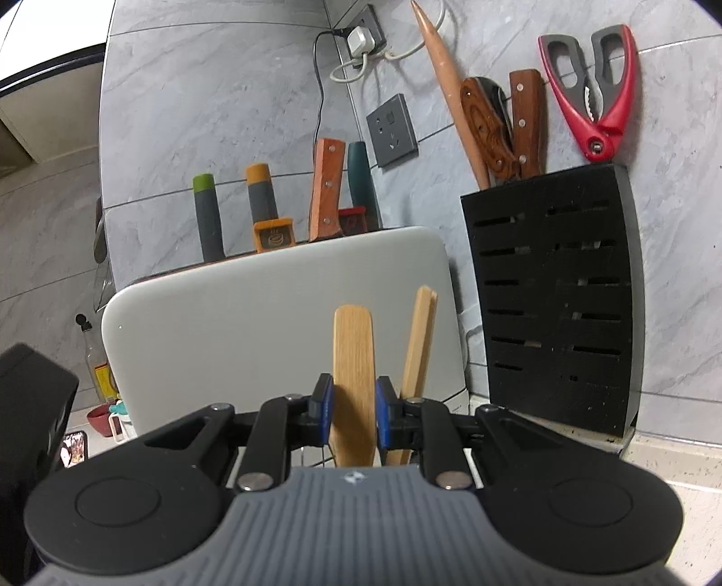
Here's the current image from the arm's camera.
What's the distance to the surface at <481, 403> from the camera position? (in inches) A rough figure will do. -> 15
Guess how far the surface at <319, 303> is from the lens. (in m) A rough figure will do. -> 0.30
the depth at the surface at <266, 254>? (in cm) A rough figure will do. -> 28
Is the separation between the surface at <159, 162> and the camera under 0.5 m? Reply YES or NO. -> YES
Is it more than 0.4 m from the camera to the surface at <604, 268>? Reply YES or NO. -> NO
